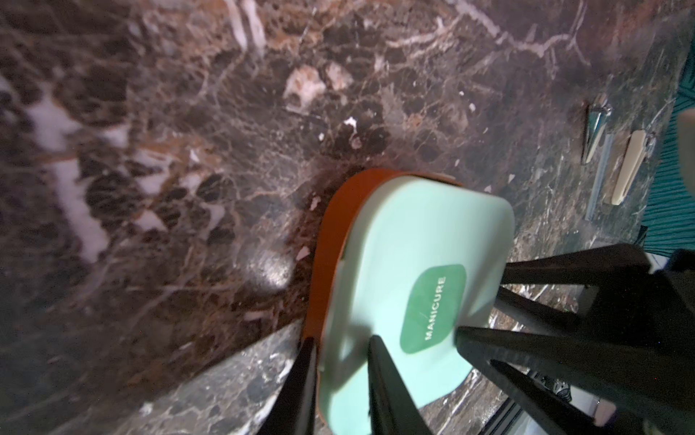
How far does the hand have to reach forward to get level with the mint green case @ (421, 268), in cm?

1.7 centimetres

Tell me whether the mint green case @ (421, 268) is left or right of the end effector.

right

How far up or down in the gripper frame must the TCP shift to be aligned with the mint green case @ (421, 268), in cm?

2.4 centimetres up

